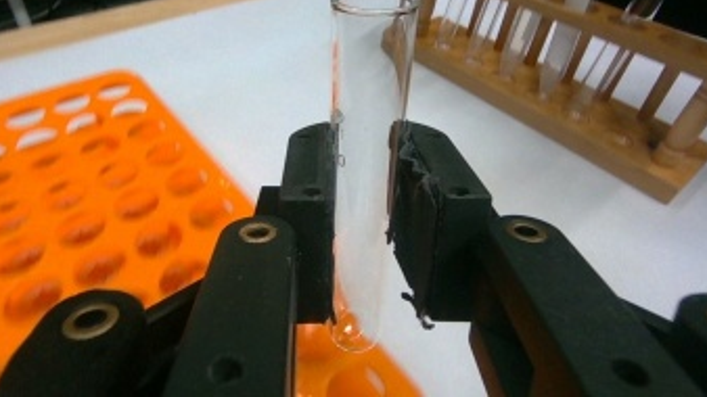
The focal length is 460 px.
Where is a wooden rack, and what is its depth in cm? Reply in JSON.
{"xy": [653, 151], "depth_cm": 29.3}
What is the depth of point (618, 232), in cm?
25.6
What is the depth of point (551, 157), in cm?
30.4
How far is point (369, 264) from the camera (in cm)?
9.3
